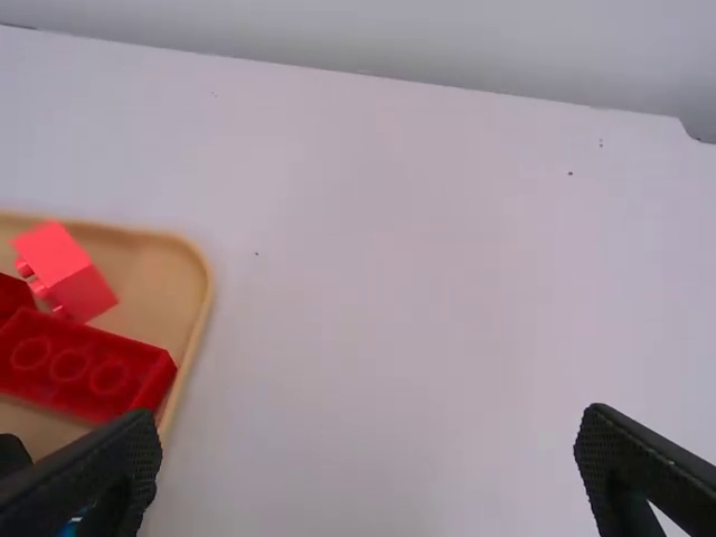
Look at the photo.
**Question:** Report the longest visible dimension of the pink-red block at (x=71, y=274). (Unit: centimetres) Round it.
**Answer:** 5

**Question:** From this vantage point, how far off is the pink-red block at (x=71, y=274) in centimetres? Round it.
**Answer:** 18

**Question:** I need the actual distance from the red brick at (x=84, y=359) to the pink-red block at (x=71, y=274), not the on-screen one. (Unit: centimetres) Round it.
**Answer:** 4

